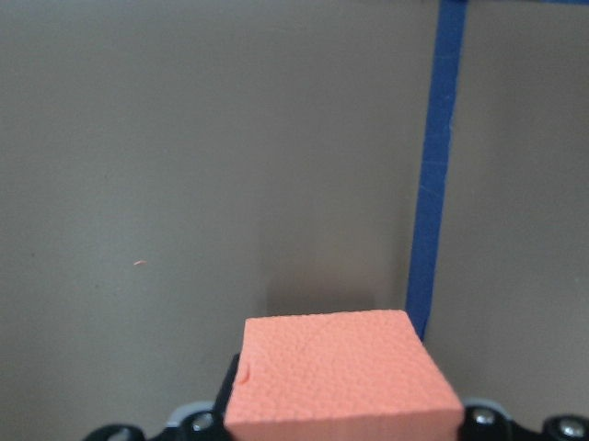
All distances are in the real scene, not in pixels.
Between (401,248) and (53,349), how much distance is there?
5.88 inches

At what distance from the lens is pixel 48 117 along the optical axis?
0.548 ft

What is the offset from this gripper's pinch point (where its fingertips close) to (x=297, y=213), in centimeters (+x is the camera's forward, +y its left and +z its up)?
(0.6, 1.1, 6.1)

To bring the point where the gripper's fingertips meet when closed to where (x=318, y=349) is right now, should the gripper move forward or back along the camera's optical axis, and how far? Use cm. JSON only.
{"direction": "back", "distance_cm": 2.9}

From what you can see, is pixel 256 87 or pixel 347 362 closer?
pixel 347 362

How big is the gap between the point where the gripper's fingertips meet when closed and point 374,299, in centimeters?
3.4

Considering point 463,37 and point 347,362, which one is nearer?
point 347,362

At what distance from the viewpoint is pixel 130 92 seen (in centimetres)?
16.4

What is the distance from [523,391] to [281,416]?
0.380 feet

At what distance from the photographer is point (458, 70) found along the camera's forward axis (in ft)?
0.516

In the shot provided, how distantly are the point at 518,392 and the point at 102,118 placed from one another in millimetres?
197

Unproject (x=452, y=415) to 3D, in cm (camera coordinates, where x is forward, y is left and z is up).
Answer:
(10.4, -3.8, -4.7)

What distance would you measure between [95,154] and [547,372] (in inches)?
7.80

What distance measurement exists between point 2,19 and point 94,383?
15.0 cm

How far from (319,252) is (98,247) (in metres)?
0.089

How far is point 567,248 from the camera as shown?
163 mm

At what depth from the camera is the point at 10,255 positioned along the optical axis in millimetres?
175

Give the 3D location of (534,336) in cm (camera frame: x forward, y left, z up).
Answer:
(16.7, -9.4, -4.5)

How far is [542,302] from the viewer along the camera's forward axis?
16.5 centimetres

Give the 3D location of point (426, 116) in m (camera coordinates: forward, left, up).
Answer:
(0.160, -0.049, 0.040)

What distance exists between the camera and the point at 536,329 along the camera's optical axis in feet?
0.547

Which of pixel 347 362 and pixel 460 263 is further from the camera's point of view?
pixel 460 263

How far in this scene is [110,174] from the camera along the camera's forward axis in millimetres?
168

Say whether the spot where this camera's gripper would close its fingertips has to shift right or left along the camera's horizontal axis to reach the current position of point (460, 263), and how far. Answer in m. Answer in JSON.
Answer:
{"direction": "right", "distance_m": 0.052}

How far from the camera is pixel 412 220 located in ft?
0.539
